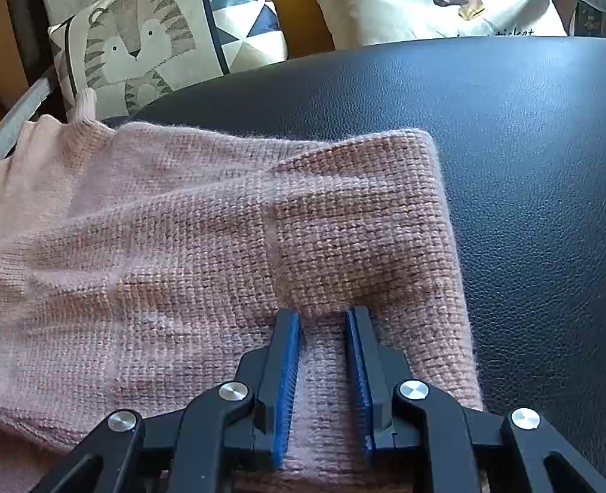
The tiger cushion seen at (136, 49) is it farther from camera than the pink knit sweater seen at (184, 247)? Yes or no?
yes

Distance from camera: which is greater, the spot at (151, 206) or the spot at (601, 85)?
the spot at (601, 85)

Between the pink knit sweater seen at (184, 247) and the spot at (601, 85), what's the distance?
31.3 cm

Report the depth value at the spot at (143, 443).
6.7 cm

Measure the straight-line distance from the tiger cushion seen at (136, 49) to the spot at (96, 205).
56.7 cm

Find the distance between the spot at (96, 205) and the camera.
19.1 cm

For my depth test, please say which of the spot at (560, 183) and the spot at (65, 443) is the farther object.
the spot at (560, 183)

